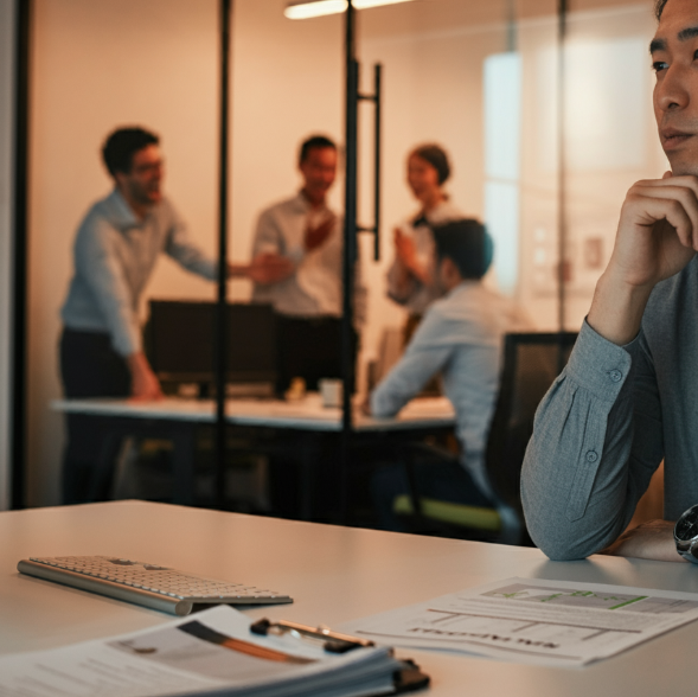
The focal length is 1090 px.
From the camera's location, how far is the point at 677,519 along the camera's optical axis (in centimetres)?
154

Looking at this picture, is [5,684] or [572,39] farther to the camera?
[572,39]

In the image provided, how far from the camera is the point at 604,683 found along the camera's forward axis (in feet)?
2.73

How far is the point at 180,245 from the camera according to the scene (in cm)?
451

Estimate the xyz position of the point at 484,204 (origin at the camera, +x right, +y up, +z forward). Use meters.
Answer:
(0.46, 0.49, 3.68)

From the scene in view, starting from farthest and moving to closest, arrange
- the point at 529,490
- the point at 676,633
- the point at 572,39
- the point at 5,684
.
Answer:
the point at 572,39 → the point at 529,490 → the point at 676,633 → the point at 5,684

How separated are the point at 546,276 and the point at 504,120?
1.82 feet

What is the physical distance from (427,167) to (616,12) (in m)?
0.82

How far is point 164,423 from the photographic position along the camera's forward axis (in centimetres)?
458

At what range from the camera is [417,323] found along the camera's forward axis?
3831mm

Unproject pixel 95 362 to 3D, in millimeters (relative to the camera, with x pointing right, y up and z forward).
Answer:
(-1125, -60, 4826)

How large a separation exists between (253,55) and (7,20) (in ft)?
4.61

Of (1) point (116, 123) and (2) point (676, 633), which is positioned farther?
(1) point (116, 123)

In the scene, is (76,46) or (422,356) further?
(76,46)

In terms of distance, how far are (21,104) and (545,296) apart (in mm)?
2788

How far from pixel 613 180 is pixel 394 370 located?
1.01 m

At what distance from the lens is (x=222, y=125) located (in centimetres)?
444

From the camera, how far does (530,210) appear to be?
3.59 metres

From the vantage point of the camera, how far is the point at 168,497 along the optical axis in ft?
15.1

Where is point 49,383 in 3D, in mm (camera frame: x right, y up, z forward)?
(-1393, -162, 5054)

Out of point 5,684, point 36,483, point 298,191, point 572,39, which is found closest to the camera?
point 5,684

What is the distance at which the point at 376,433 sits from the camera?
395cm

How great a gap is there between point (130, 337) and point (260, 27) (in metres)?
1.40
